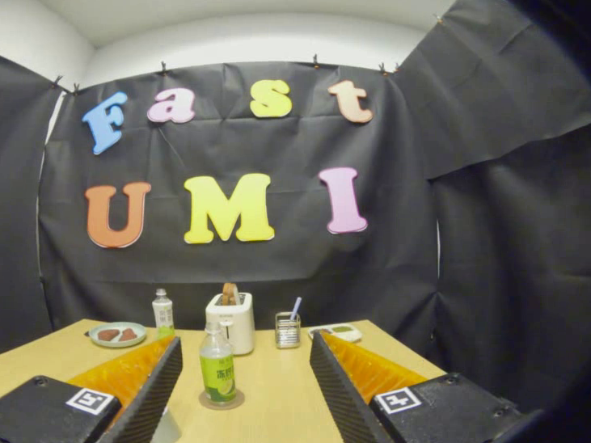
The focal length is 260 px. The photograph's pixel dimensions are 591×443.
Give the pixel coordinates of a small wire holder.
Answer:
[287, 329]

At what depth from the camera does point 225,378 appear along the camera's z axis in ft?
1.272

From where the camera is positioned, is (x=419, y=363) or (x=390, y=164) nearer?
(x=419, y=363)

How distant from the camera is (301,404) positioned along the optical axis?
38.6 centimetres

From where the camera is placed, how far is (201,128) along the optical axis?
1.002 meters

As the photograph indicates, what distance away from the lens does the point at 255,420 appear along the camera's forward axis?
0.326m

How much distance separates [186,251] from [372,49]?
1.698 metres

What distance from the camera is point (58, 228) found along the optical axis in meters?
0.790

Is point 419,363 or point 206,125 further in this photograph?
point 206,125

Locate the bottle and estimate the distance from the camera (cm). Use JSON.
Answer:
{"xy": [217, 367], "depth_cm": 38.5}

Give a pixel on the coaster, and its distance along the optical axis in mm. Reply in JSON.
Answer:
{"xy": [238, 398], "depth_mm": 401}

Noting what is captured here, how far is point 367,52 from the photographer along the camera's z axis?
4.017 feet

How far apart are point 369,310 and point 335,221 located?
0.452 m

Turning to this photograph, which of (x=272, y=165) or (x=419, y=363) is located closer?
(x=419, y=363)

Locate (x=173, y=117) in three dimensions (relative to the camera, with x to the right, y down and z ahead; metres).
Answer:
(-0.524, -0.546, 0.989)

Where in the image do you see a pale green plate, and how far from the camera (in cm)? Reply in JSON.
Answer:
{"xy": [116, 335], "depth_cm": 60.6}

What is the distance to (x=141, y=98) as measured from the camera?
0.982 metres

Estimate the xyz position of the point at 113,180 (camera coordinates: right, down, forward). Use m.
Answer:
(-0.761, -0.211, 0.900)

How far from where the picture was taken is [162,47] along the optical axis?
1.066 meters

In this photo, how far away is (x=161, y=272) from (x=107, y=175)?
553 mm

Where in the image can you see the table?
(274, 436)

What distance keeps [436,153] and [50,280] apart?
1859 mm

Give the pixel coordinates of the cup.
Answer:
(165, 429)
